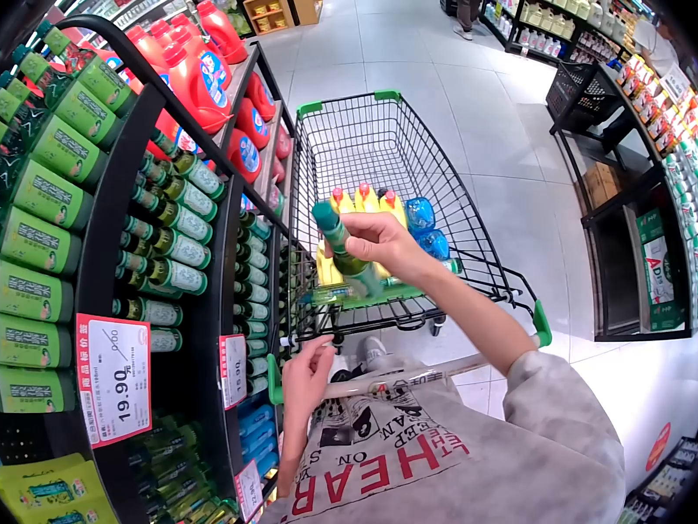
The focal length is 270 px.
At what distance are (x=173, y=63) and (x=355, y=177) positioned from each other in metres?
0.77

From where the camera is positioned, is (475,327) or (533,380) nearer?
(533,380)

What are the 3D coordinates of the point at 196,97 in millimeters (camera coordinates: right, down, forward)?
(-409, -451, 538)

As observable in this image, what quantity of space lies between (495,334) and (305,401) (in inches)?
10.98

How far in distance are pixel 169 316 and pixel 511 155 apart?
2048mm

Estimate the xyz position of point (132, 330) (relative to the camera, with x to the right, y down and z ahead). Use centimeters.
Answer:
(-24.1, 7.6, 22.0)

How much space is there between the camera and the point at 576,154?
1.41 metres

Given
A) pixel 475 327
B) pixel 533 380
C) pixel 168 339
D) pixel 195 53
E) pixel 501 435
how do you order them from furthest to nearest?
pixel 195 53 → pixel 168 339 → pixel 475 327 → pixel 533 380 → pixel 501 435

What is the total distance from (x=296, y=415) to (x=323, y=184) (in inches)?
33.45

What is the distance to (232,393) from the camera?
42.8 cm

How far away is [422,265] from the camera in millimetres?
297

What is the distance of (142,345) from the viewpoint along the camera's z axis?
23.1cm

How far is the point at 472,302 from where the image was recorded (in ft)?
1.02

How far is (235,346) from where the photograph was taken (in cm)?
47.4

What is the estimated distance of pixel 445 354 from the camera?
1324mm

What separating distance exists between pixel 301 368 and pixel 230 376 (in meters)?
0.17

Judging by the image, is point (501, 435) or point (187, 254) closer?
point (501, 435)

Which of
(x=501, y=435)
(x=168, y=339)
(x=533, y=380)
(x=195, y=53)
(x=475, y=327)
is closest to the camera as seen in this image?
(x=501, y=435)

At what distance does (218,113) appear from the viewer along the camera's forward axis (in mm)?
604

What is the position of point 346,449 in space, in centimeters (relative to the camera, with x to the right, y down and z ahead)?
(0.0, 23.7, 28.0)

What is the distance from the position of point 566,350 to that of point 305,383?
1682mm

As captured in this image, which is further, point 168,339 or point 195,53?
point 195,53

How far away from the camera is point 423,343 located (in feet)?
4.24
